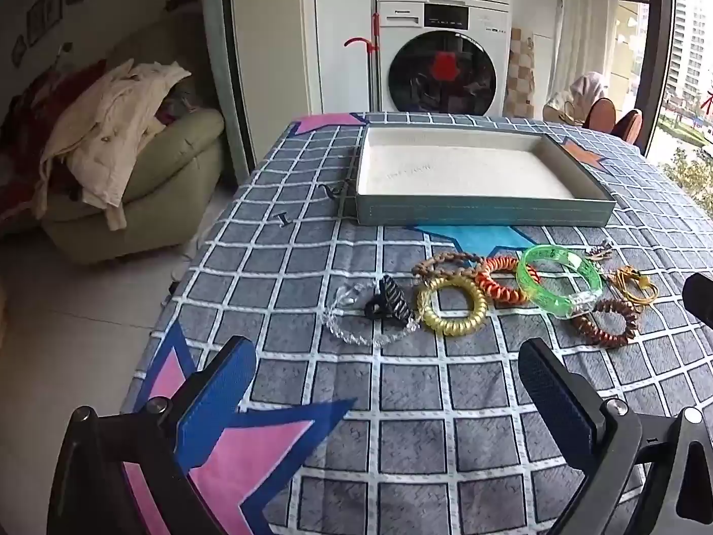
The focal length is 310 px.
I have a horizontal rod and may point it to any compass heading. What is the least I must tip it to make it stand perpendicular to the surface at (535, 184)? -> 89°
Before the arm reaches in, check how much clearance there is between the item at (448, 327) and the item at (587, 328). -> 7 cm
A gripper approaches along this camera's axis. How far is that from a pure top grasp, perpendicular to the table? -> 46°
